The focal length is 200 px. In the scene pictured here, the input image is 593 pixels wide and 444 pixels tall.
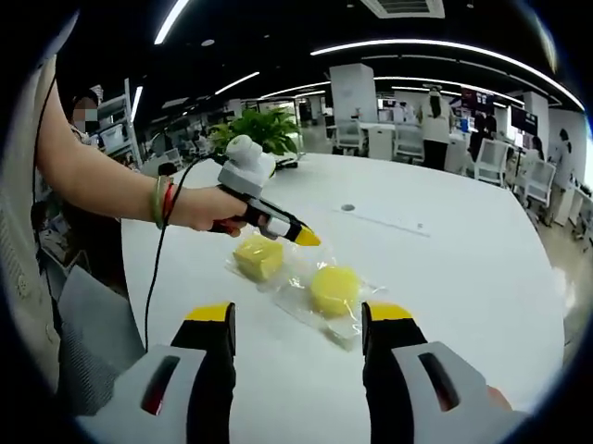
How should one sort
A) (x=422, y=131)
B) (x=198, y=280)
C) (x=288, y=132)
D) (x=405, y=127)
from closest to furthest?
(x=198, y=280), (x=288, y=132), (x=422, y=131), (x=405, y=127)

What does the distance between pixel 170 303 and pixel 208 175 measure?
3.352 feet

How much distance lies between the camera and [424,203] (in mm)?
532

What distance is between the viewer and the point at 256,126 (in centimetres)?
70.6

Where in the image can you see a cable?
(154, 278)

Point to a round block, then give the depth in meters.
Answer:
(334, 289), 0.275 meters

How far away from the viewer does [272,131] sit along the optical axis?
733mm

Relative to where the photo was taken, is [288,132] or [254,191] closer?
[254,191]

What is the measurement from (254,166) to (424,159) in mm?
2876

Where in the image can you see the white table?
(463,268)

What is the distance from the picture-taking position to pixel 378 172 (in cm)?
82.1

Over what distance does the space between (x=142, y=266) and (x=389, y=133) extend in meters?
3.228

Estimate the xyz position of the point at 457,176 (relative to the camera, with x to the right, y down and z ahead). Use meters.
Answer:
(0.790, -0.214, 0.714)

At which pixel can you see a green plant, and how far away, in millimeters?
(269, 129), 725 millimeters

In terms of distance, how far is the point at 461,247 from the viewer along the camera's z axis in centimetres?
33.3

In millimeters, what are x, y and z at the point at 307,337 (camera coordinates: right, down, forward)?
(14, 171, 247)

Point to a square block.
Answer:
(258,257)

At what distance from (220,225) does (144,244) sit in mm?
485

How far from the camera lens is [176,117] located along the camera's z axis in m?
4.498

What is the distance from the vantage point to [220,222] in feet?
0.923

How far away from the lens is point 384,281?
313 millimetres

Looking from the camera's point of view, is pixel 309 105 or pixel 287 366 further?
pixel 309 105
